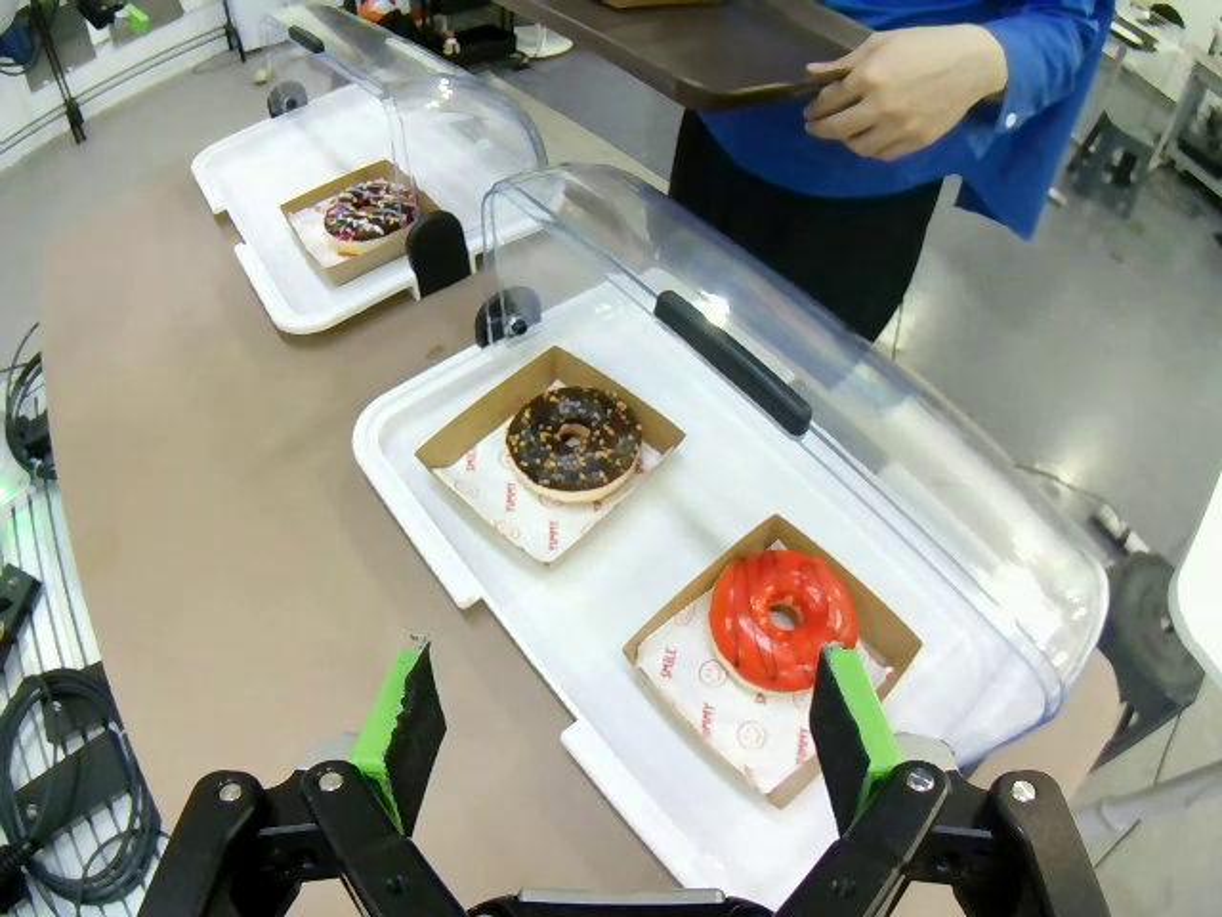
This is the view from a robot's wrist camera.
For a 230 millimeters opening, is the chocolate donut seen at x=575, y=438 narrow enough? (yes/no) Yes
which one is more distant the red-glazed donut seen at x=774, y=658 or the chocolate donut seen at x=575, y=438 chocolate donut
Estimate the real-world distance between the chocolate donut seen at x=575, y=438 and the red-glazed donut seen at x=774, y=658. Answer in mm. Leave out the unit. 201
